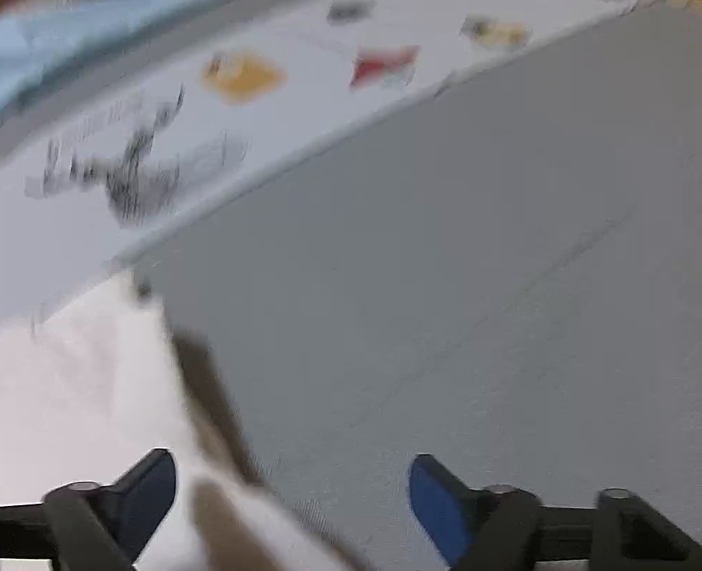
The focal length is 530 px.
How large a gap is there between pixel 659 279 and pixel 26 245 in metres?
0.466

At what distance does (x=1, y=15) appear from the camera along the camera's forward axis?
97.0 cm

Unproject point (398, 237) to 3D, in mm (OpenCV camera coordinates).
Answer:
(28, -29, 315)

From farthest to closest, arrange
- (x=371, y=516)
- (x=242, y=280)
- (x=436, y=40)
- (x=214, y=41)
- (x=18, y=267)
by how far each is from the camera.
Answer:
1. (x=214, y=41)
2. (x=436, y=40)
3. (x=18, y=267)
4. (x=242, y=280)
5. (x=371, y=516)

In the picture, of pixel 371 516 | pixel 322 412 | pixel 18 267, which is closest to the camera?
pixel 371 516

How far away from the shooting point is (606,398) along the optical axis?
226 millimetres

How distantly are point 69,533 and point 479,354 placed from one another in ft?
0.702

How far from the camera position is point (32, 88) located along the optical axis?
0.617m

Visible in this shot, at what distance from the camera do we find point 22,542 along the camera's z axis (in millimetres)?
72

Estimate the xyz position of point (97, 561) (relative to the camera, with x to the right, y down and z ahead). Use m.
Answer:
(-0.036, 0.039, 0.062)

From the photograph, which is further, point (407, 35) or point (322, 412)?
point (407, 35)

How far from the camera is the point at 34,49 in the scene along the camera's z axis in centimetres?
60.9

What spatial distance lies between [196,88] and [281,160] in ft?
0.640

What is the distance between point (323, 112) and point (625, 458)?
1.122 feet

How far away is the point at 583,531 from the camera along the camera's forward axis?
77mm

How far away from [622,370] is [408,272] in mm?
128

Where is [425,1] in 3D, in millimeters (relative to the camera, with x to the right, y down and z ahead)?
(97, -344, 572)

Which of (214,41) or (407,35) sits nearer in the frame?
(407,35)

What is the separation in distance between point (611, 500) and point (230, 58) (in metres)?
0.575

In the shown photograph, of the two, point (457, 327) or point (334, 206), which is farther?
point (334, 206)

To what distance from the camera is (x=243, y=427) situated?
0.247m

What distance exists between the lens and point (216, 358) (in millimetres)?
277

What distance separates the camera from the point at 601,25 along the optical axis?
485 mm
